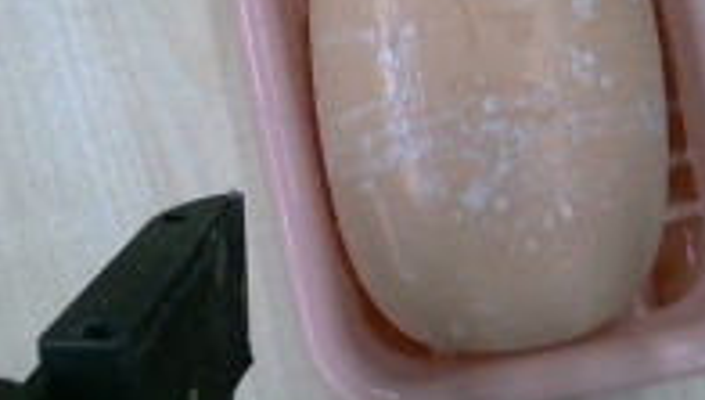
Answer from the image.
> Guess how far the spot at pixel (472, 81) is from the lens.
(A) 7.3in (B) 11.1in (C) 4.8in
(C) 4.8in
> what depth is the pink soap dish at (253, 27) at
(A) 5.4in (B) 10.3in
(A) 5.4in
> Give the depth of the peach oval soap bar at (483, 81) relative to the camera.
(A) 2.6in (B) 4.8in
(B) 4.8in
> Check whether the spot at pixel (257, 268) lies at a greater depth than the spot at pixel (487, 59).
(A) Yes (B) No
(A) Yes
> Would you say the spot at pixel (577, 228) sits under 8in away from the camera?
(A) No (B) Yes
(B) Yes
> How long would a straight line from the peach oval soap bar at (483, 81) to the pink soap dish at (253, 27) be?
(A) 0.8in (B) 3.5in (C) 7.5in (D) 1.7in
(D) 1.7in
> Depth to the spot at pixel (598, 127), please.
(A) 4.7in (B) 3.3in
(A) 4.7in
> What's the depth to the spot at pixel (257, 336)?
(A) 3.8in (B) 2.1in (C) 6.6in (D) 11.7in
(C) 6.6in
